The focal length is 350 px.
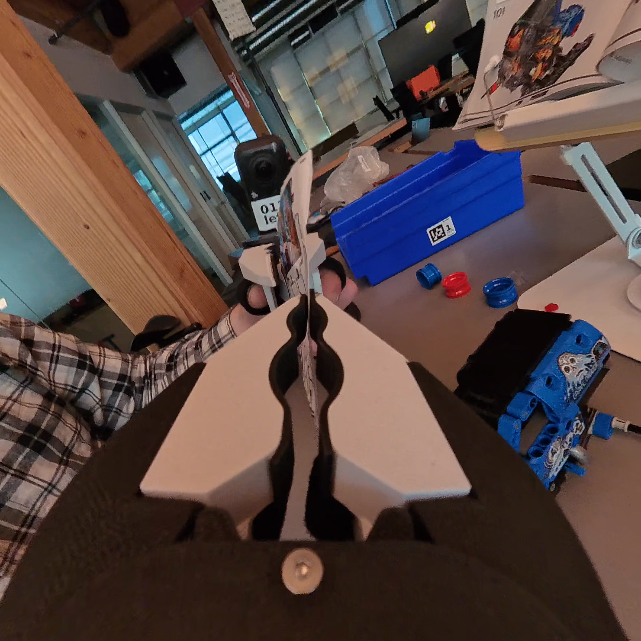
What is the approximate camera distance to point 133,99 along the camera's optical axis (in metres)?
4.47

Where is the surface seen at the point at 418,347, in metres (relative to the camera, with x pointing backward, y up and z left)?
(-0.402, -0.033, -0.111)

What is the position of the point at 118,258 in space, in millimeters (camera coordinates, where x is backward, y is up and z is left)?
(-746, 132, 440)

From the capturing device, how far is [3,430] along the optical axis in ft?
1.01

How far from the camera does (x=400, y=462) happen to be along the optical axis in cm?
6.9

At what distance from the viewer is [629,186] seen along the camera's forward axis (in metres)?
0.46

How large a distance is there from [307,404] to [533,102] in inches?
13.68

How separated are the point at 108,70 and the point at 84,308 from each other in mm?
3310

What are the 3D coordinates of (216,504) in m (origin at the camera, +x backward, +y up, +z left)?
(-0.061, -0.033, 0.019)

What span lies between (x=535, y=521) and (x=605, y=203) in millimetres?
363

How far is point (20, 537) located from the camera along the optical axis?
269 mm

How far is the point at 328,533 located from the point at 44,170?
81.2 centimetres

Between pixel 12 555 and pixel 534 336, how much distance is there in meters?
0.40

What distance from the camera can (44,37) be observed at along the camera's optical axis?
10.530ft

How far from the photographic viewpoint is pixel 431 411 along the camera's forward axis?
0.08 meters

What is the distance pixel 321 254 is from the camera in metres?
0.24

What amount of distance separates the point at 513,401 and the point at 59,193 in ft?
2.79

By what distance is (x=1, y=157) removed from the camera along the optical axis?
2.140 ft
